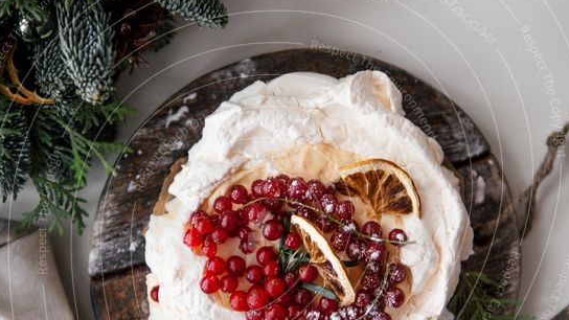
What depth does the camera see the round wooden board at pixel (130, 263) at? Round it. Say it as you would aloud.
Twenty-four inches.
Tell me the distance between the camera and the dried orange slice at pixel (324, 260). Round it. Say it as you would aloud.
Twenty-two inches.
